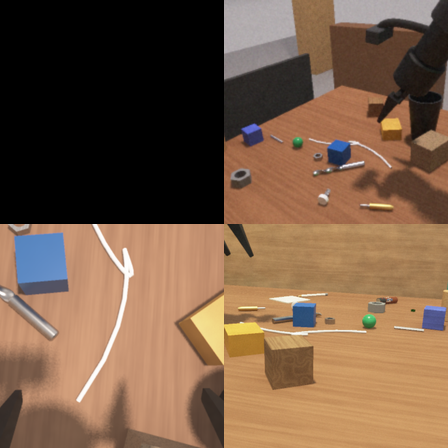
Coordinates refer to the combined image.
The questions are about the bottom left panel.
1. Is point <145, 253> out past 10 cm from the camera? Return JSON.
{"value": true}
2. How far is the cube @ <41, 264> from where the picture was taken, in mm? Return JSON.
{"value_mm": 238}
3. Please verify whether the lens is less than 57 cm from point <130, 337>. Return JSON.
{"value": true}
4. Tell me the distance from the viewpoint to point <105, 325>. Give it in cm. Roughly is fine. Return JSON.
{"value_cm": 28}
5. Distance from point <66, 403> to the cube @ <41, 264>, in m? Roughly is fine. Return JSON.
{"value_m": 0.12}
